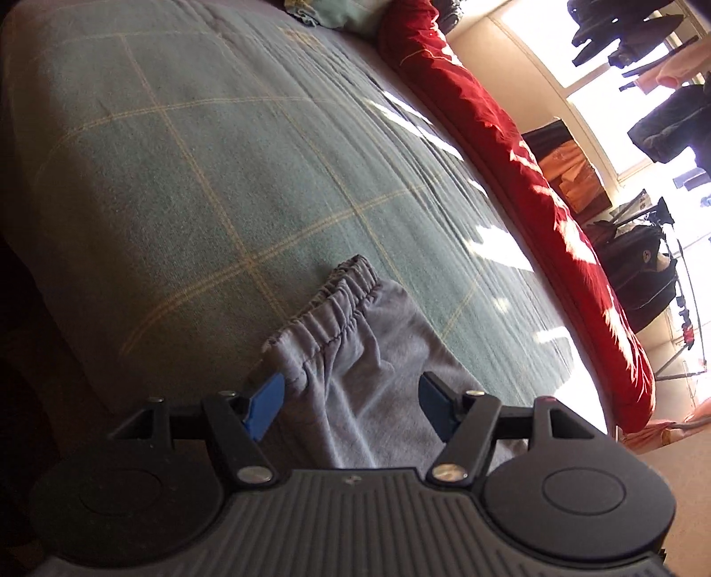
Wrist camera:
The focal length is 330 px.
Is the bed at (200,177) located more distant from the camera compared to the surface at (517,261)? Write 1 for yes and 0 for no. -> 0
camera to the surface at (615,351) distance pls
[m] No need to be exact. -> about 0.83 metres
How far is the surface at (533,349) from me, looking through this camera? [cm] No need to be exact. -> about 53 centimetres
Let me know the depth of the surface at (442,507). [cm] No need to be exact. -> about 5 centimetres
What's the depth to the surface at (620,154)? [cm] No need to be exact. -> about 164 centimetres
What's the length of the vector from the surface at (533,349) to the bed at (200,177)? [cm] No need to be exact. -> about 57 centimetres
